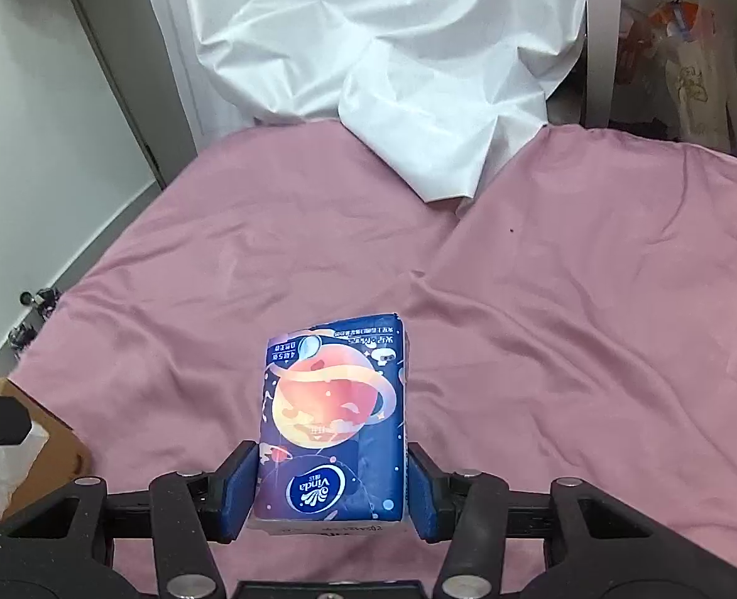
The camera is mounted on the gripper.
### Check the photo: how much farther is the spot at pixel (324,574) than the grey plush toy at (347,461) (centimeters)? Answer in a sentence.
I don't see the grey plush toy anywhere in the frame.

